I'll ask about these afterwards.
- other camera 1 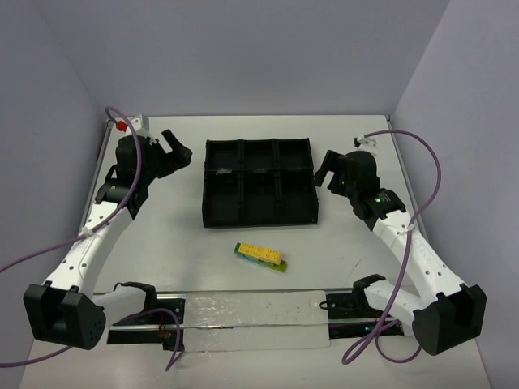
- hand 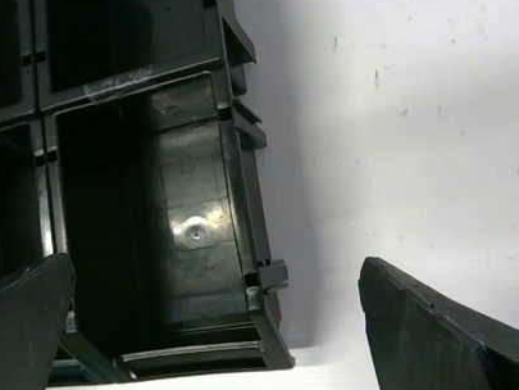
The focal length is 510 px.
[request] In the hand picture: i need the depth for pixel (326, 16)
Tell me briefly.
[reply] Roughly 0.340 m from the viewpoint.
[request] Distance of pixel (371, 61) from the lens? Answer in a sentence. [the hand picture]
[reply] That's 0.328 m.
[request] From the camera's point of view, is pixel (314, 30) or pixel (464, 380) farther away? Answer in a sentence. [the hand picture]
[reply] Pixel (314, 30) lies farther out.
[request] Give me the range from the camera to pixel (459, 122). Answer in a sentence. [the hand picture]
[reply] It's roughly 0.310 m from the lens.
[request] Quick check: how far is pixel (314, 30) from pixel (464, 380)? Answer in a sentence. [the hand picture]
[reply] That's roughly 0.293 m.
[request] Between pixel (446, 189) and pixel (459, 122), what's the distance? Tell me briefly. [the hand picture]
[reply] Roughly 0.041 m.
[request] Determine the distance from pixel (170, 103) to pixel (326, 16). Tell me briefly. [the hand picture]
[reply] Around 0.120 m, point to point.
